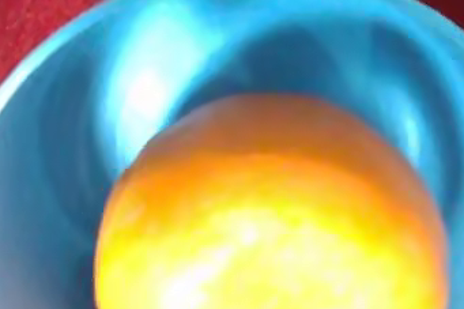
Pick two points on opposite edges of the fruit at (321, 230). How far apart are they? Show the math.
Real size ≈ 7.0 cm
Endpoints: (100, 230), (444, 230)
Size in pixels = 444 - 100 = 344 px
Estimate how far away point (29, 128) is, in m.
0.172
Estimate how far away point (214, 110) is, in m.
0.174
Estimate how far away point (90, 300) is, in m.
0.192
